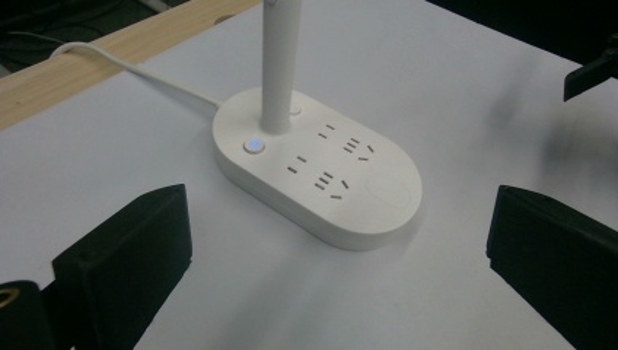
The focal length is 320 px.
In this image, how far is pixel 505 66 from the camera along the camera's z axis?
0.42 meters

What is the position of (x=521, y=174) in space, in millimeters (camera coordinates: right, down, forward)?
(209, 0, 307)

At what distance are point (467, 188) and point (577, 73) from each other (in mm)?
137

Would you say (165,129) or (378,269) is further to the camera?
(165,129)

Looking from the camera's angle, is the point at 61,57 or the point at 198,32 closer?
the point at 61,57

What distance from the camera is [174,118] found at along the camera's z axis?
11.51 inches

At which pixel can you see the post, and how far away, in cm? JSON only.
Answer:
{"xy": [282, 66], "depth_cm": 20.4}

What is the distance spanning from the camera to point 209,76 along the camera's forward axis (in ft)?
1.09

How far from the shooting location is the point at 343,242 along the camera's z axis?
0.23 metres

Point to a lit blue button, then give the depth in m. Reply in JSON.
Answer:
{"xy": [252, 146], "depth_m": 0.242}

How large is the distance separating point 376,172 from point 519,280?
0.554 ft

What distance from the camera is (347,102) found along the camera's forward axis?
336 mm

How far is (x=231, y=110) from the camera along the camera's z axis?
265 mm

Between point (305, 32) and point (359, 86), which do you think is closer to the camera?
point (359, 86)

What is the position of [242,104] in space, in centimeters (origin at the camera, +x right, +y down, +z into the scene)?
(-5.5, -6.0, 27.0)

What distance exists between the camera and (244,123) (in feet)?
0.85

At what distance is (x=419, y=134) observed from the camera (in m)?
0.32

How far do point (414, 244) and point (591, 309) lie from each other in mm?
188

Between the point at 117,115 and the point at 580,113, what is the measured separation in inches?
20.17
